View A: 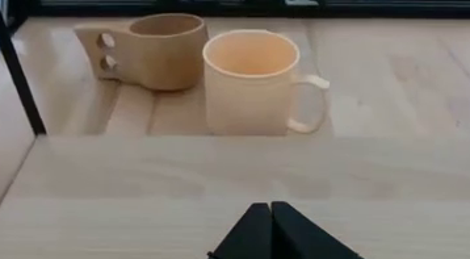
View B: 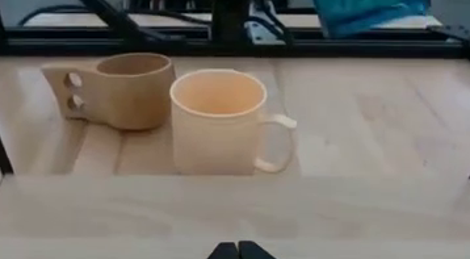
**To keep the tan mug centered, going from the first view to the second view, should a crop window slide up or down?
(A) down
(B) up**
(A) down

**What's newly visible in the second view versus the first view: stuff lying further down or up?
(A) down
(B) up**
(B) up

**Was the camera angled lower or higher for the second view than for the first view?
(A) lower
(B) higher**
(B) higher

